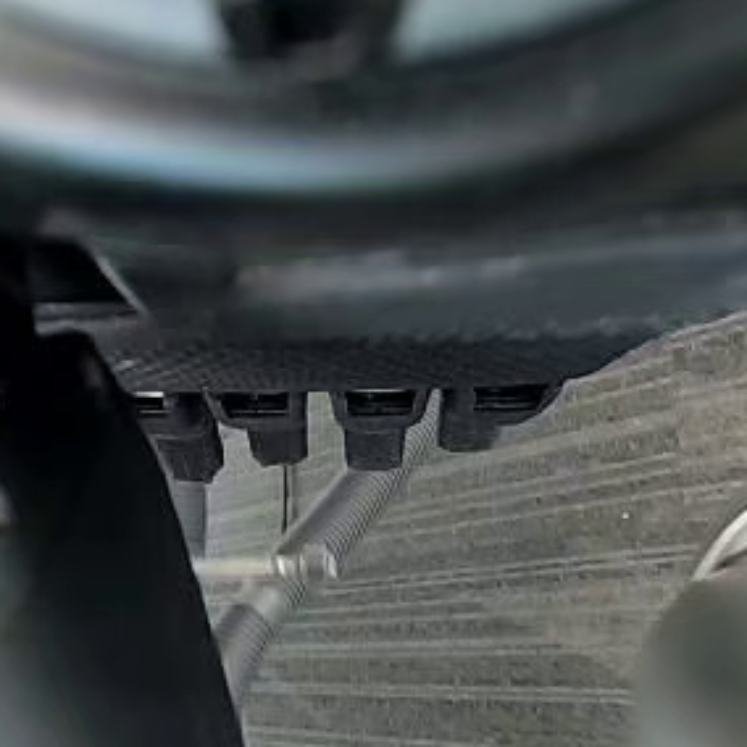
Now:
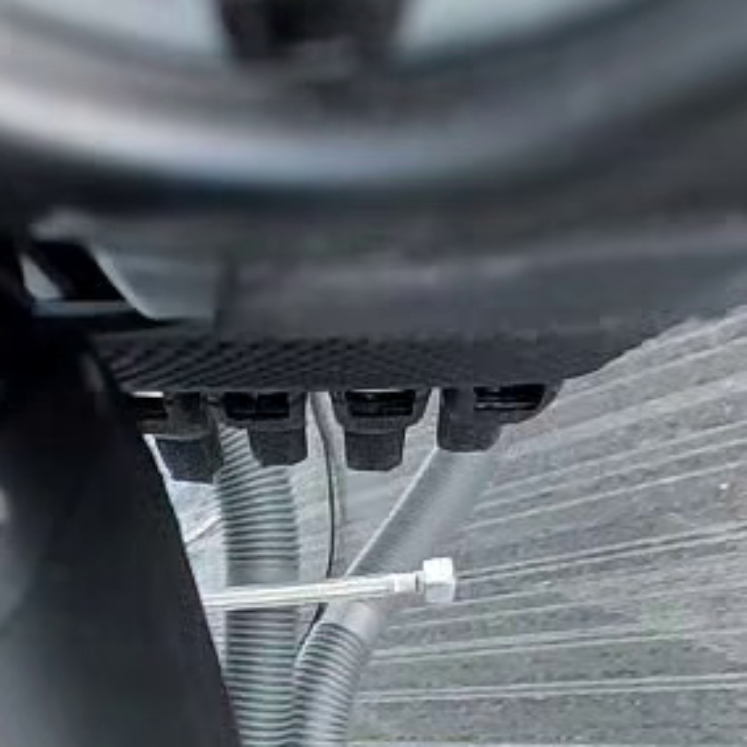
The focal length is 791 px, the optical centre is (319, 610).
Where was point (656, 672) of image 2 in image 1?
[557, 683]
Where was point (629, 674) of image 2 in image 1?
[534, 683]
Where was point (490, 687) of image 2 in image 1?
[413, 688]
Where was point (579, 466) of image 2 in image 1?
[505, 487]
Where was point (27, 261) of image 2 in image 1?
on the gripper
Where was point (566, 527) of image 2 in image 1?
[490, 543]
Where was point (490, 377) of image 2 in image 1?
on the gripper
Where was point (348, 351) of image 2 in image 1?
on the gripper
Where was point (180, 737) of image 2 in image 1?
on the gripper
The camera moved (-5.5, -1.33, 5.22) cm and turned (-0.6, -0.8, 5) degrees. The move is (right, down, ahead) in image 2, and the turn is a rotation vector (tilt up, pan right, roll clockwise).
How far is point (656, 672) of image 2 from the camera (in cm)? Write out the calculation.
Match in image 1: (557, 683)
Lens distortion: small
Corrected for the turn = (557, 683) rotated by (0.6, 0.8, -5) degrees = (574, 653)
Shift in x = 574 − 656 = -82 px
Pixels from centre = 574 − 319 = 255 px
Depth = (focal length × move right − pixels from centre × move ahead) / shift = (791 × (-5.5) − 255 × 5.22) / (-82) = (-4350.5 − 1331.1) / (-82) = -5681.6 / (-82) = 69.3 cm
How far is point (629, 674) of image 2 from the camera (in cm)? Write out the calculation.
Match in image 1: (534, 683)
Lens distortion: small
Corrected for the turn = (534, 683) rotated by (0.6, 0.8, -5) degrees = (551, 655)
Shift in x = 551 − 629 = -78 px
Pixels from centre = 551 − 319 = 232 px
Depth = (focal length × move right − pixels from centre × move ahead) / shift = (791 × (-5.5) − 232 × 5.22) / (-78) = (-4350.5 − 1211.04) / (-78) = -5561.54 / (-78) = 71.3 cm
